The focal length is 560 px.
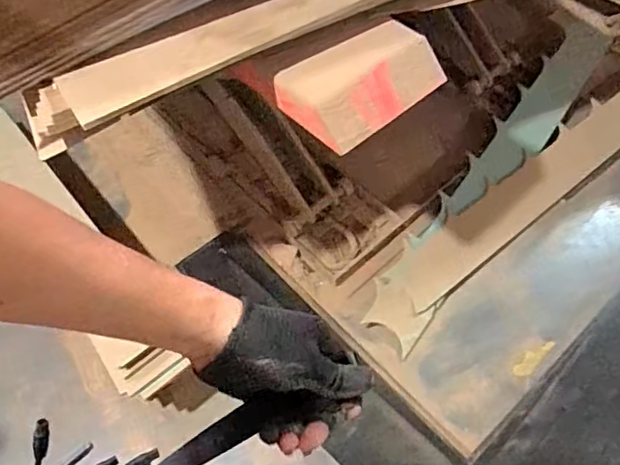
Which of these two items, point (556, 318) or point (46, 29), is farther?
point (556, 318)

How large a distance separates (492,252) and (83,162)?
139.2 centimetres

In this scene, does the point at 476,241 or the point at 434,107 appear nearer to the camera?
the point at 476,241

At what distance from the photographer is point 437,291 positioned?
5.125ft

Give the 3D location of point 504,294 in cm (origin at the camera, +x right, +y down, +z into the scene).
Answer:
(54.9, 17.6, 155.3)

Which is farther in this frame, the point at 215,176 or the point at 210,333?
the point at 215,176

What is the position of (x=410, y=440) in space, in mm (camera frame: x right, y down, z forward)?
(243, 503, 1341)

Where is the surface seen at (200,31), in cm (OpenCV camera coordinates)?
(-21.3, -39.1, 108.0)

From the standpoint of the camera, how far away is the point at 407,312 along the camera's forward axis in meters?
1.537

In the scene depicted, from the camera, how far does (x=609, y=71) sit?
197.7 cm

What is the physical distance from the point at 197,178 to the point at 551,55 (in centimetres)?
135.1

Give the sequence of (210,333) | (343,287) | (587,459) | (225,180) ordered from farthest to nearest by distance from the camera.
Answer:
(225,180) > (343,287) > (587,459) > (210,333)

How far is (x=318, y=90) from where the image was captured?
107.2 centimetres

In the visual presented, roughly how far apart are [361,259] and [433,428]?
1.655 feet

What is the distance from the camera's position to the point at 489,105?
187.5cm

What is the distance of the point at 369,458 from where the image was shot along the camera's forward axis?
4.306 ft

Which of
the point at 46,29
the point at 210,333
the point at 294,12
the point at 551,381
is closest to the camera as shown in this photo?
the point at 210,333

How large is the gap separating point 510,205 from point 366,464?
88.8 centimetres

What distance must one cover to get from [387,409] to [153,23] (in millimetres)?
1017

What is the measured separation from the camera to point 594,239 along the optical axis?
1.630 metres

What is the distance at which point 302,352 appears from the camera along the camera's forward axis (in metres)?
0.432

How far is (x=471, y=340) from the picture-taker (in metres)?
1.488

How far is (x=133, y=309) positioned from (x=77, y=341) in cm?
128.8
